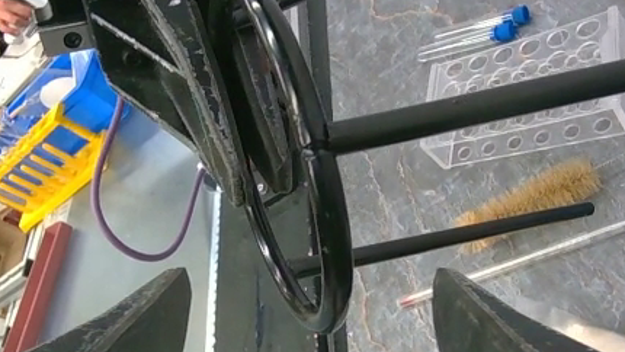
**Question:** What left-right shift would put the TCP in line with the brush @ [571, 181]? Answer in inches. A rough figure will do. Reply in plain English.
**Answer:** The side-to-side move that centers the gripper on the brush @ [571, 181] is 6 in to the right.

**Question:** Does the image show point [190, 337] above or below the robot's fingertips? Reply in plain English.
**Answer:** Point [190, 337] appears below the robot's fingertips in the image.

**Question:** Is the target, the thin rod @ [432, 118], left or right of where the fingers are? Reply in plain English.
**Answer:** Aligning the TCP with the thin rod @ [432, 118] requires a shift to the right.

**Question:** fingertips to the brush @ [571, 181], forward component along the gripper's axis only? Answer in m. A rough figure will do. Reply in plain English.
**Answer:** Counting only the direction the gripper points, the brush @ [571, 181] is ahead of the jaw tips by 0.15 m.

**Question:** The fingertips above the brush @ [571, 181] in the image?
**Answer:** No.

